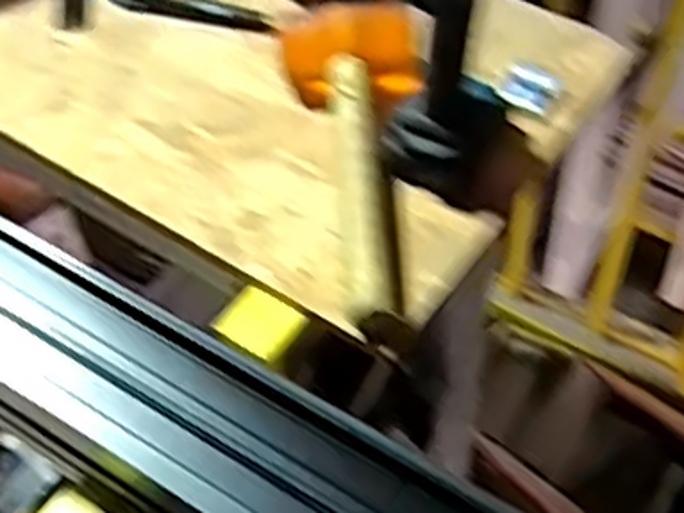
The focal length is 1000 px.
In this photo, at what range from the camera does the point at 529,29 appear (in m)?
0.811

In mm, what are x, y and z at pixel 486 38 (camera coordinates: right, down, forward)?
(116, -174, 793)

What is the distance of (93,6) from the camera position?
885 mm

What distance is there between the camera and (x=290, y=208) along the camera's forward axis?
72.0cm

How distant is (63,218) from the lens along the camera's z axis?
132.7 cm

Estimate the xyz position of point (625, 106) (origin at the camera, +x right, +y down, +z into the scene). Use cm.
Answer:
(39.3, -20.8, 137.5)

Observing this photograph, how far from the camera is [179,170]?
762 millimetres

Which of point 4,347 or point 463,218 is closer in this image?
point 463,218

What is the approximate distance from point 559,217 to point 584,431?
1.019 feet

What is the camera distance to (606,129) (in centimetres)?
138.8

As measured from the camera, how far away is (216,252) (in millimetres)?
698

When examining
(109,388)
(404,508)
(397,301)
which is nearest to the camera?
(397,301)

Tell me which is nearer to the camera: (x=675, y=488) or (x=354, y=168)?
(x=354, y=168)

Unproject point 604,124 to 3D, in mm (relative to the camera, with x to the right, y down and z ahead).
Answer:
(365, -184, 1382)

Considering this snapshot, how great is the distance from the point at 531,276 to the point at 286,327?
3.174 feet

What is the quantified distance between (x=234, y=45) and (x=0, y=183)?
0.592m

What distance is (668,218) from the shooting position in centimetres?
143.9

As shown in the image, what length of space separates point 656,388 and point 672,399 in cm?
3.1

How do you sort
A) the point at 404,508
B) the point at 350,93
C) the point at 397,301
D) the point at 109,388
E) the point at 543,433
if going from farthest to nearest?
the point at 543,433
the point at 109,388
the point at 404,508
the point at 350,93
the point at 397,301

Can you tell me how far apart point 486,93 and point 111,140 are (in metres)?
0.288

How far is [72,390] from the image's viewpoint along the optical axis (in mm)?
917

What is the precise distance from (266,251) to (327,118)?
120 mm
